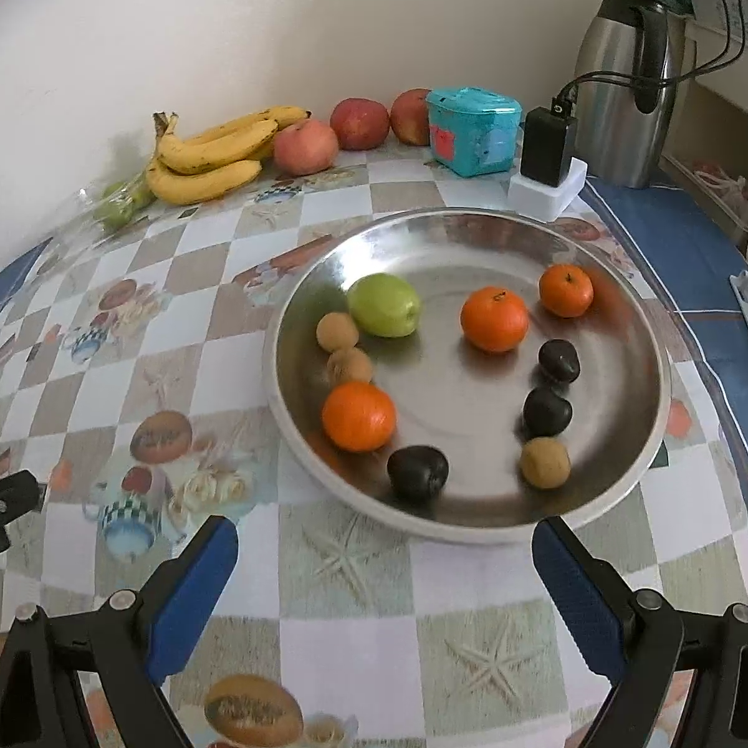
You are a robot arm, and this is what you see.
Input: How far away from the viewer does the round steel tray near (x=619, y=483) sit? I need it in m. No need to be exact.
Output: It's 0.15 meters away.
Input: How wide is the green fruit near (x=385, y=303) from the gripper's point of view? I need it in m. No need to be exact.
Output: About 0.04 meters, judging by the image.
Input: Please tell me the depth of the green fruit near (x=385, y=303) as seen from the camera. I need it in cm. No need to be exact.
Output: It's about 21 centimeters away.
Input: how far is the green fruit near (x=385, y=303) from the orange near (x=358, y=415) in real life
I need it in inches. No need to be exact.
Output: About 3 inches.
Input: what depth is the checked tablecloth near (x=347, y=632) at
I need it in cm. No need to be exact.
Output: About 16 centimeters.
